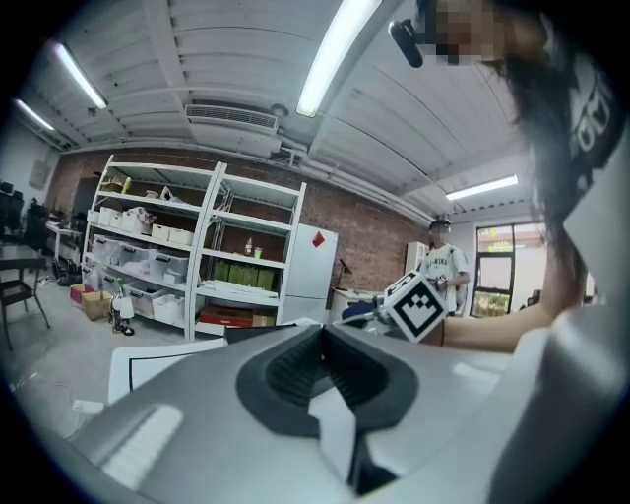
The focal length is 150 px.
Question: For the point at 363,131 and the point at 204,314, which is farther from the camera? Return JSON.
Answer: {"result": "point at 363,131"}

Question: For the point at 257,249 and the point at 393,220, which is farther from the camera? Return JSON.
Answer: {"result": "point at 393,220"}

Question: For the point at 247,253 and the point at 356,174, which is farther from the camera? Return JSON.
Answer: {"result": "point at 356,174"}

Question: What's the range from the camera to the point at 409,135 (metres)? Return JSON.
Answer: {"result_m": 1.50}

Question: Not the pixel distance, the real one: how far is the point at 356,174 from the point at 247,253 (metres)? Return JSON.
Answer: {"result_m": 2.43}

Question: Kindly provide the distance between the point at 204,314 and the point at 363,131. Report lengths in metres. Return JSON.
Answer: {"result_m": 3.11}

